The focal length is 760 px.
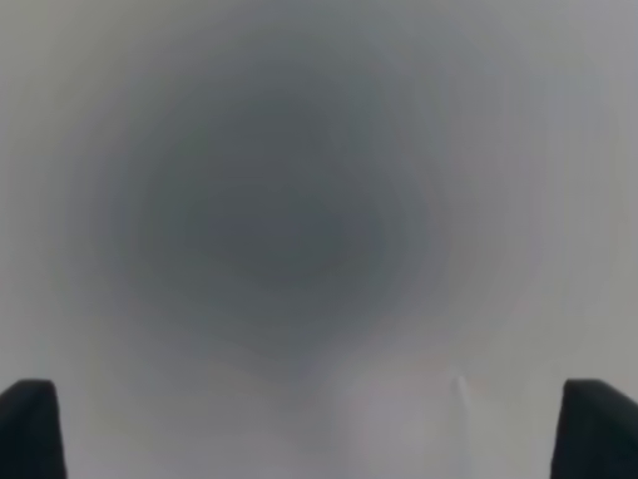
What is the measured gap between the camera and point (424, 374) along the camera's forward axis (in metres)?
0.344

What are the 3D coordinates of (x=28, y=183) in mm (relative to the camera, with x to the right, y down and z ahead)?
(-131, -25, 338)

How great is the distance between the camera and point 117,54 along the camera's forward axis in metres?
0.337

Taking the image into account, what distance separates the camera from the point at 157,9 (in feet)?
1.103

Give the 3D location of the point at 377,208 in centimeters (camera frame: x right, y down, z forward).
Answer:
(2.6, -1.4, 33.7)

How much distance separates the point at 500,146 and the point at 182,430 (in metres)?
0.190

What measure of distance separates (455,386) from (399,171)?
98 mm

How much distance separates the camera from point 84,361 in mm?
340

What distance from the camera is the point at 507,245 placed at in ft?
1.110

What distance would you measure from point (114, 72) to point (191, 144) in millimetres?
48

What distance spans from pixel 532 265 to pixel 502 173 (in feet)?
0.139

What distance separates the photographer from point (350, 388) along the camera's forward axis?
34.3 centimetres

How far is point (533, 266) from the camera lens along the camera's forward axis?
1.108 feet

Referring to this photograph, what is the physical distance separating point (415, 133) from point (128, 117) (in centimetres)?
12.9

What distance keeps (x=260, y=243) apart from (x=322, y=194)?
3.5cm

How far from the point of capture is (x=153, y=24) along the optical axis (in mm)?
337

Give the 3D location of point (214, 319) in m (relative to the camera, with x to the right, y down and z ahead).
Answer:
(-0.047, 0.036, 0.341)

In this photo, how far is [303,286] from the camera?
0.336 meters
